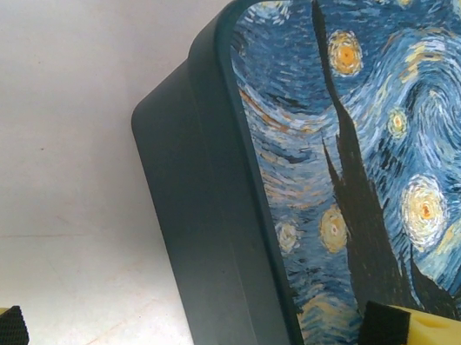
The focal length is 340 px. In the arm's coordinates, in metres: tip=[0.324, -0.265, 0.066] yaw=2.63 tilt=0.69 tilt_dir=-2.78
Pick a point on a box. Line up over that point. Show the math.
Box: at (212, 250)
Where the gripper would land: (134, 291)
Offset right in the image ≈ 0.011 m
Offset up in the image ≈ 0.019 m
Image right, in the arm's axes = (cos(yaw), sin(yaw)) = (cos(2.63), sin(2.63)) = (-0.872, 0.490)
Image up, in the arm's axes = (-sin(yaw), cos(yaw)) = (-0.490, -0.872)
Move = offset right × image right + offset up × image up = 0.011 × (-0.872, 0.490) + 0.019 × (-0.490, -0.872) = (-0.019, -0.011) m
Target = tip + move = (0.324, -0.265) + (-0.019, -0.011) = (0.305, -0.276) m
Length of the move = √((-0.019)² + (-0.011)²) = 0.022 m
Lined up before the move (within 0.02 m)? 0.022 ≥ 0.02, so no
